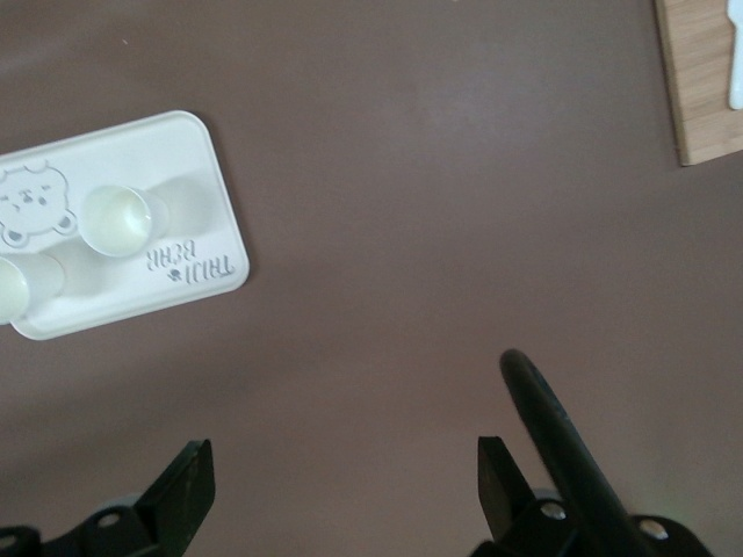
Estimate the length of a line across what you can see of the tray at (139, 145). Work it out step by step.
Real size ≈ 22.6 cm
Opposite edges: (84, 135), (131, 317)
Size in pixels = √((131 − 84)² + (317 − 135)²) = 188 px
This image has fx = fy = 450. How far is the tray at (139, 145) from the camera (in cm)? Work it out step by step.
Distance = focal length × real size ÷ size in pixels = 450 × 22.6 ÷ 188 = 54.1 cm
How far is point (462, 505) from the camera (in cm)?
64.6
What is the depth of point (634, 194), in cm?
56.9
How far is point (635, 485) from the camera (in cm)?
65.1
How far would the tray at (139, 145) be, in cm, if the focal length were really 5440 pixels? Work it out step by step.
Distance = focal length × real size ÷ size in pixels = 5440 × 22.6 ÷ 188 = 654.0 cm
